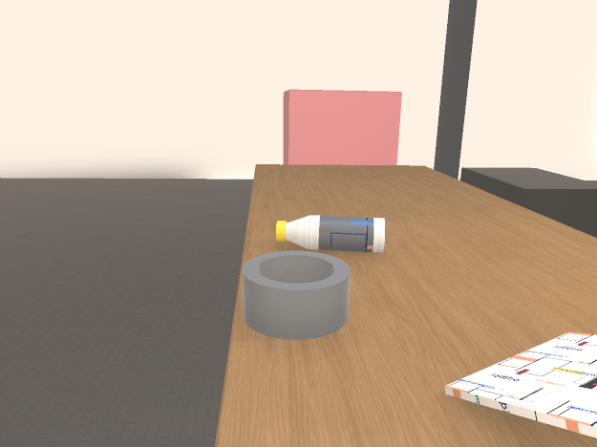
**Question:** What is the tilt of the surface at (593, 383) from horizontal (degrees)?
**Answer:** 20

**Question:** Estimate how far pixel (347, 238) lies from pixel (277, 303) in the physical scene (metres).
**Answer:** 0.241

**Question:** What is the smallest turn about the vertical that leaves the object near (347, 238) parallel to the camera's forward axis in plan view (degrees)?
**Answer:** 85

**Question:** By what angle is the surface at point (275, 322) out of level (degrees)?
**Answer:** 90

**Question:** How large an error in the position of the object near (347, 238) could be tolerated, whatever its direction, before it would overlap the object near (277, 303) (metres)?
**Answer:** 0.127

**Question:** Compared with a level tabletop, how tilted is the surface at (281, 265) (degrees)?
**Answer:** 90

